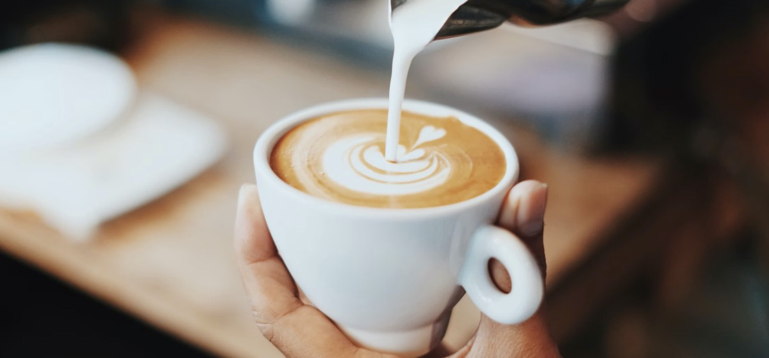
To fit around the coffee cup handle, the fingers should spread 2.5 centimetres.
